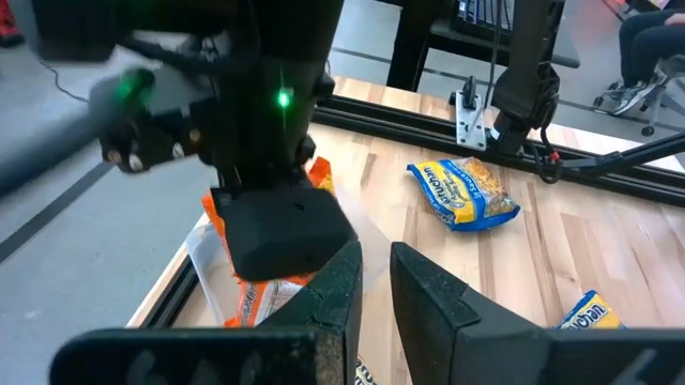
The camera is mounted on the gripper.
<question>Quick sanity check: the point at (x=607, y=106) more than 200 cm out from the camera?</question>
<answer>Yes</answer>
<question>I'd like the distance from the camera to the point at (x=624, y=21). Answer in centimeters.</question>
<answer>It's about 237.6 cm away.</answer>
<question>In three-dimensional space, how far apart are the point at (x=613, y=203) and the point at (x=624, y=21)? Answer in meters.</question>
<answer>Around 2.656 m, point to point.</answer>
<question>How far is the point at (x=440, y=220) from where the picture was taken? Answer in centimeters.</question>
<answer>The camera is 48.5 cm from the point at (x=440, y=220).</answer>
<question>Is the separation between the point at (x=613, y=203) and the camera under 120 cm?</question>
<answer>Yes</answer>
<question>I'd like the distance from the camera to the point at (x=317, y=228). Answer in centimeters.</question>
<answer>It's 15.9 cm away.</answer>
